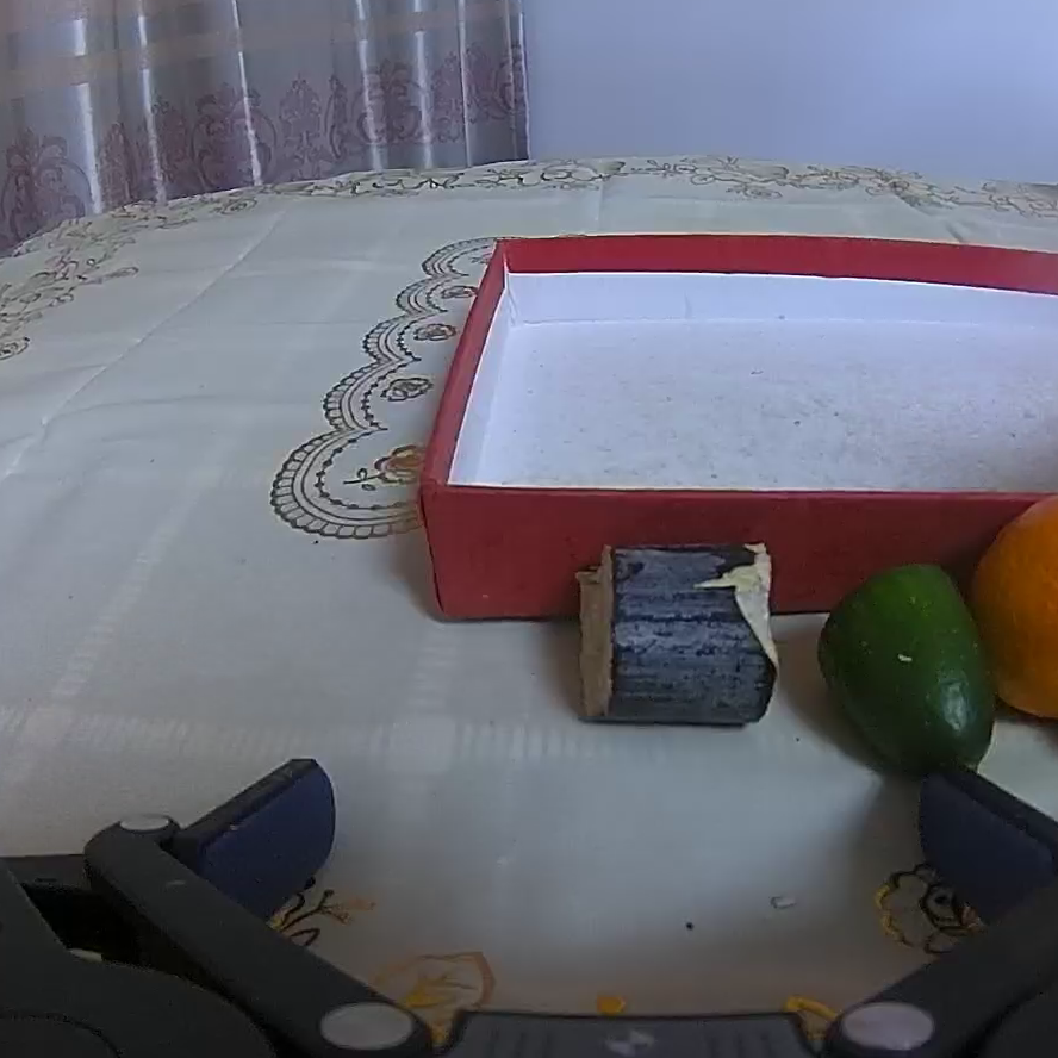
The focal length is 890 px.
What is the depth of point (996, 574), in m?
0.160
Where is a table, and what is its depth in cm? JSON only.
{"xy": [60, 470], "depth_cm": 25.7}
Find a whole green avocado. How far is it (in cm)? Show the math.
Position in the image: (912, 672)
Endpoints: (832, 698), (983, 652)
Apparent size = √((983 − 832)² + (698 − 652)²) = 158 px
Physical size ≈ 2.9 cm
Distance from the camera = focal length × physical size / apparent size = 890 × 2.9 / 158 = 16.3 cm
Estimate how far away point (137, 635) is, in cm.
19.0
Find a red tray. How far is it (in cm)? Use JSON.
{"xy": [535, 552], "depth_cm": 18.4}
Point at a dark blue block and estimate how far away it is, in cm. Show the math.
Position in the image: (679, 648)
Endpoints: (676, 547), (680, 724)
Apparent size = √((680 − 676)² + (724 − 547)²) = 177 px
Physical size ≈ 3.3 cm
Distance from the camera = focal length × physical size / apparent size = 890 × 3.3 / 177 = 16.6 cm
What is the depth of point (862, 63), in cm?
102.6
